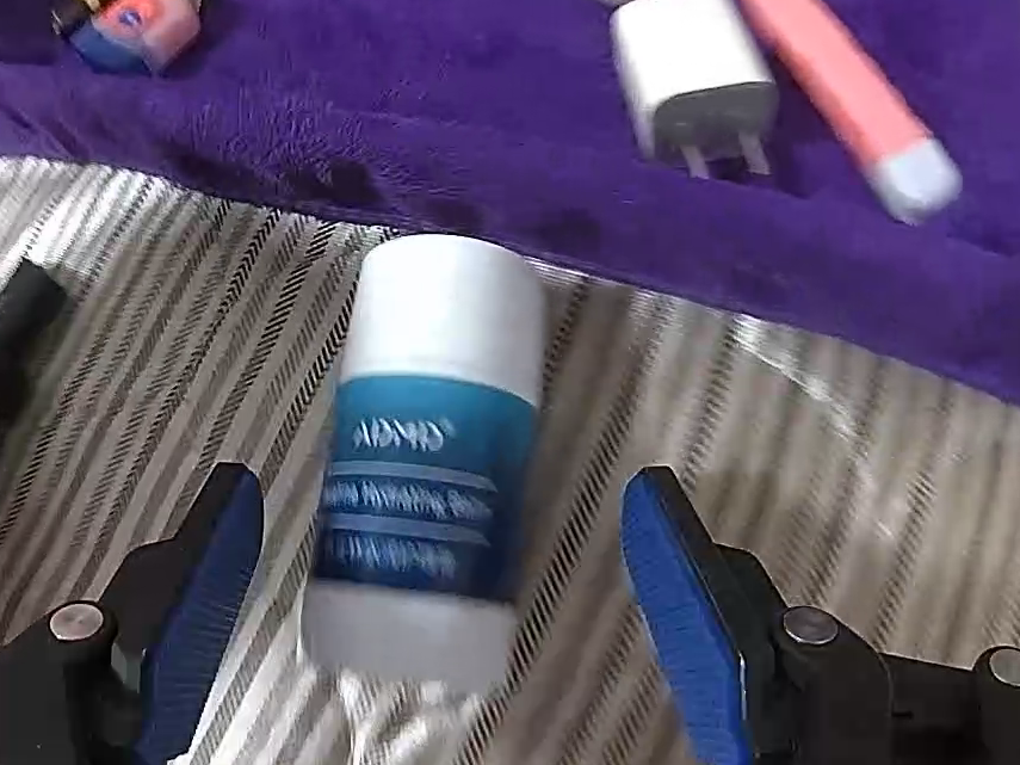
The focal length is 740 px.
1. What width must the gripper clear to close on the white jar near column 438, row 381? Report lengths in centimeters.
roughly 3.2cm
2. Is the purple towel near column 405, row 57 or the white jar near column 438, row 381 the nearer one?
the white jar
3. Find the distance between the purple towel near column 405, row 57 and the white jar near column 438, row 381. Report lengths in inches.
roughly 4.1in
